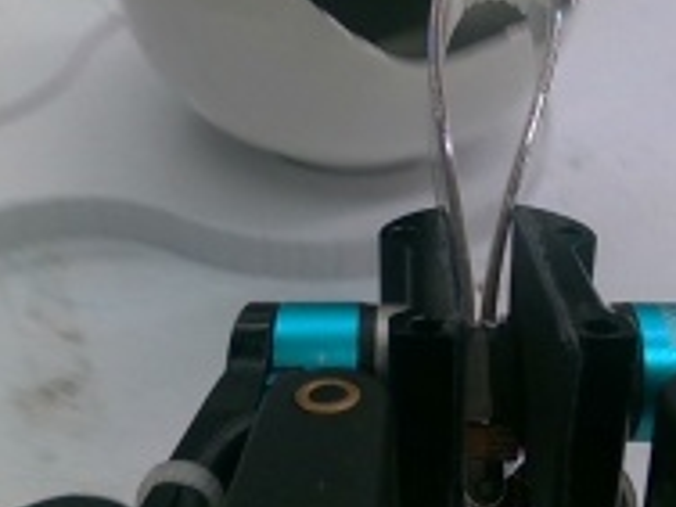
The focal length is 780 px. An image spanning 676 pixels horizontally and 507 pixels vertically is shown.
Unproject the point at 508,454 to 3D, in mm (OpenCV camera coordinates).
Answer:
(22, 26, 99)

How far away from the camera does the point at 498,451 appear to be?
0.326 feet

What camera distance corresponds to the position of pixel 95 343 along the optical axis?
0.211 m

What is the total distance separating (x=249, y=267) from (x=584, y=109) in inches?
6.10

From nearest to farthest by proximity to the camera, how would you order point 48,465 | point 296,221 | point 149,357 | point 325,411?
point 325,411, point 48,465, point 149,357, point 296,221

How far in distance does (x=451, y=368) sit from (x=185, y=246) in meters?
0.161

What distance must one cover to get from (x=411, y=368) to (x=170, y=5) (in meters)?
0.143

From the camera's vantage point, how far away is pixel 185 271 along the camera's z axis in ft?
0.757

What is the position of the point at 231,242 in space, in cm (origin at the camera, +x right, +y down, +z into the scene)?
(-3.0, -0.3, 22.7)

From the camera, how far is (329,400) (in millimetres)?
74

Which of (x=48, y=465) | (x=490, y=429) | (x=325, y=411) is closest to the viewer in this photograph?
(x=325, y=411)

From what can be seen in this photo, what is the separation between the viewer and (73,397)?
0.653 feet

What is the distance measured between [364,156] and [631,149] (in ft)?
0.404

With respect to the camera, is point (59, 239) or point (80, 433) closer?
point (80, 433)

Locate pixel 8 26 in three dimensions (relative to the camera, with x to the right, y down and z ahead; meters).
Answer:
(-0.128, -0.089, 0.320)

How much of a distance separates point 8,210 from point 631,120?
0.222 meters

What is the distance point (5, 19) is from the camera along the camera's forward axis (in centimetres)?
32.5

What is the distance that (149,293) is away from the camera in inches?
8.83

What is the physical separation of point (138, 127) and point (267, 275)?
6.9 centimetres

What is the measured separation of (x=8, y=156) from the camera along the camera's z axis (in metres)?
0.243

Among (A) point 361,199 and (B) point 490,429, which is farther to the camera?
(A) point 361,199

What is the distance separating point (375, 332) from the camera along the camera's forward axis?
87 mm

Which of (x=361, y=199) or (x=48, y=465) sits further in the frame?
(x=361, y=199)
